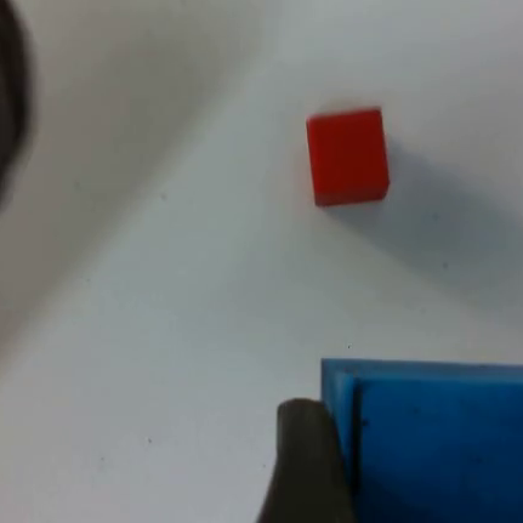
true width of the small red cube (centimeters) ... 2.7
the small red cube depth estimate (centimeters) ... 27.8
